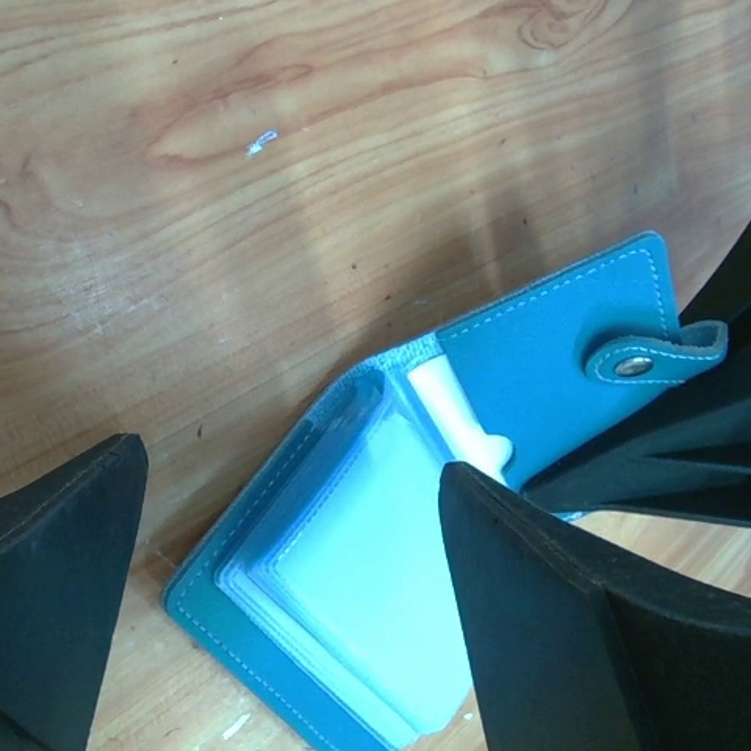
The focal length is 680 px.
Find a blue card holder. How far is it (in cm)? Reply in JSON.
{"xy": [310, 598], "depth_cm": 16.4}
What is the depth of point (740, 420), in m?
0.19
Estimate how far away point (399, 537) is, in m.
0.18
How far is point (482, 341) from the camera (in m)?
0.17
